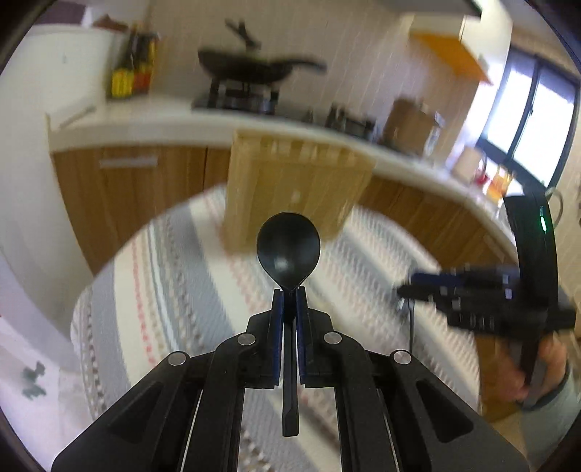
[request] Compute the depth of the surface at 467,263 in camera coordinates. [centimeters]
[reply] 80.0 cm from the camera.
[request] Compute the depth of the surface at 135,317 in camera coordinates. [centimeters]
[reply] 18.3 cm from the camera.
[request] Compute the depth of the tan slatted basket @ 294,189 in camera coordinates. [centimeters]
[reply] 24.0 cm from the camera.
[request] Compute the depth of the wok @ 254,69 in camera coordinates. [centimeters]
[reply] 45.4 cm from the camera.
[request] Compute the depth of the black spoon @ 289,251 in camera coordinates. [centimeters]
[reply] 11.9 cm from the camera.
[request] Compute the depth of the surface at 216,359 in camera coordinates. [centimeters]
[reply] 6.6 cm from the camera.
